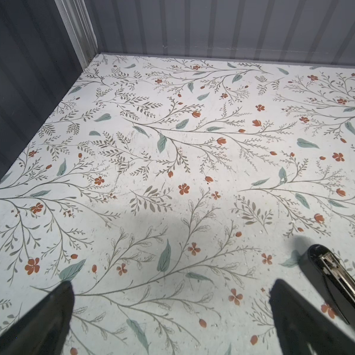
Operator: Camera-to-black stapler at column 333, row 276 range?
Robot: 200 mm
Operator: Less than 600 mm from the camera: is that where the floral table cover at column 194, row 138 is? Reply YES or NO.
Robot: YES
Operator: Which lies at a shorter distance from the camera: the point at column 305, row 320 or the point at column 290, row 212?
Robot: the point at column 305, row 320
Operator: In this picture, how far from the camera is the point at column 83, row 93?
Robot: 415 mm
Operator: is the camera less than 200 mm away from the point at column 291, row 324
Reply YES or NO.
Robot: YES
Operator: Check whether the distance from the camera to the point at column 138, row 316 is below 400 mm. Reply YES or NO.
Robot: YES
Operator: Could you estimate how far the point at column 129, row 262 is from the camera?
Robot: 235 mm
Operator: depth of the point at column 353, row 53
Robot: 445 mm
